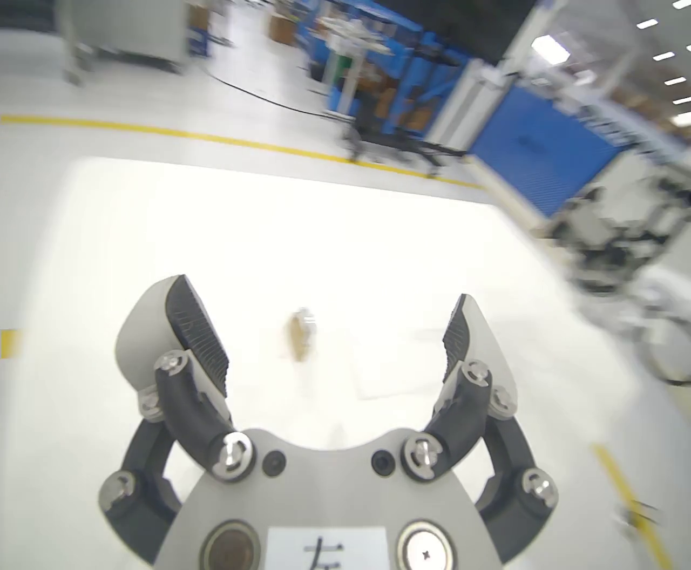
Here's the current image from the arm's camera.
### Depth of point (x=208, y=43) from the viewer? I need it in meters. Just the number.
2.564

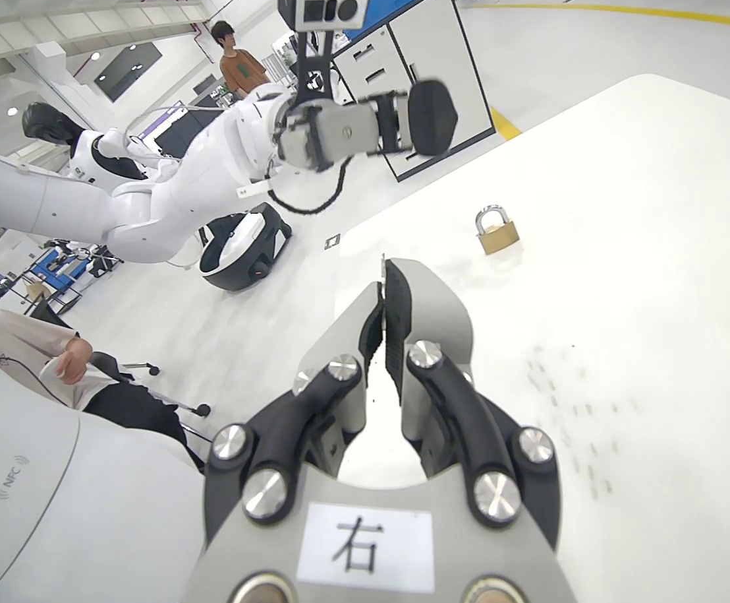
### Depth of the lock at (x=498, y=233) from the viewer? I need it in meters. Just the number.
0.371

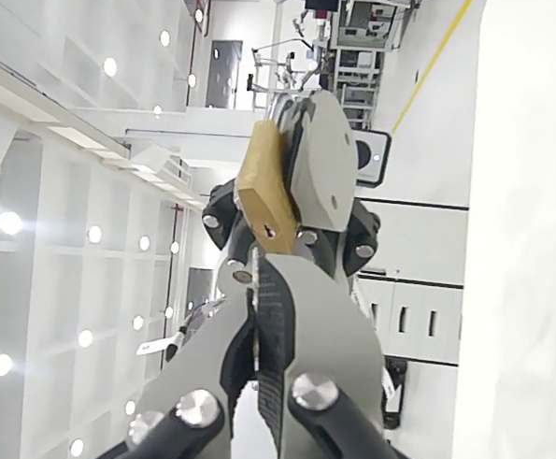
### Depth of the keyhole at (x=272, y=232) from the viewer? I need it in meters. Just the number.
0.187

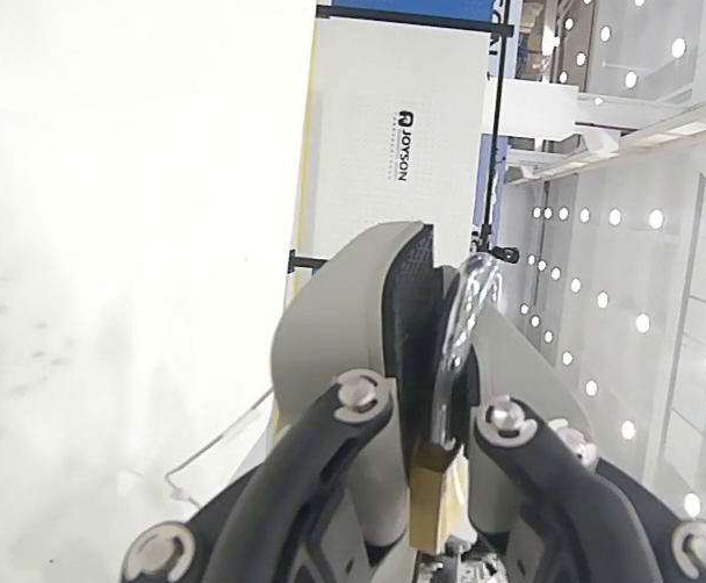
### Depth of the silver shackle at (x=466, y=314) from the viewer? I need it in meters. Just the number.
0.114

